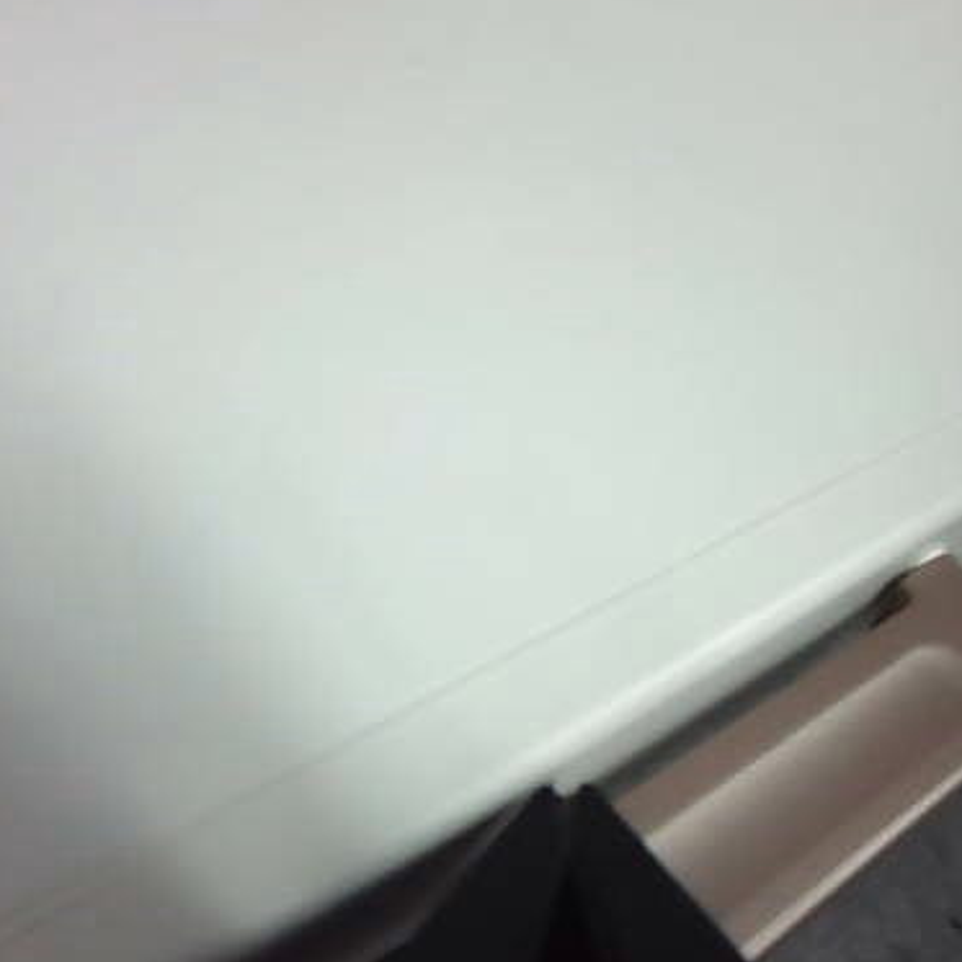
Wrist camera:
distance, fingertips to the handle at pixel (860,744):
4 centimetres
